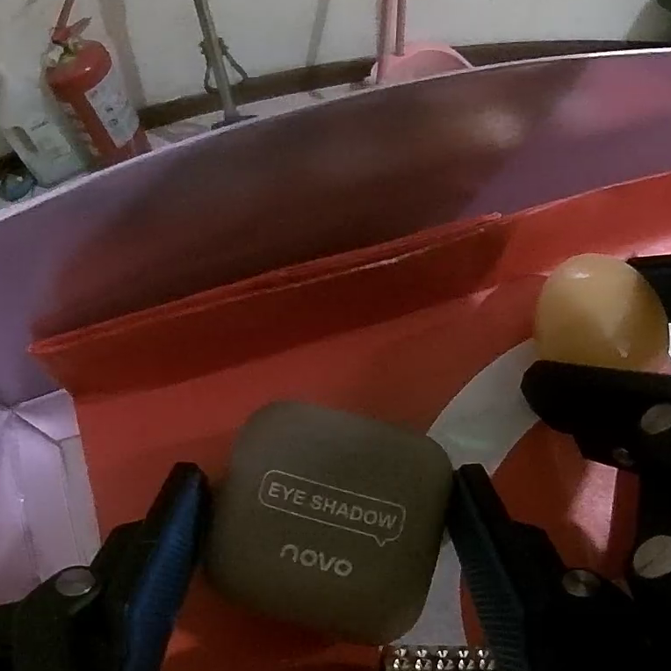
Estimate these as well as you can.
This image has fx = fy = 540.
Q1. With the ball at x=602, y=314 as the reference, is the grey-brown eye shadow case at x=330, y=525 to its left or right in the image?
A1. left

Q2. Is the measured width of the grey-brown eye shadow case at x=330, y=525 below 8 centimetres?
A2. Yes.

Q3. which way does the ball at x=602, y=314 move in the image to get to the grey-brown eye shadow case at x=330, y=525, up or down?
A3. down

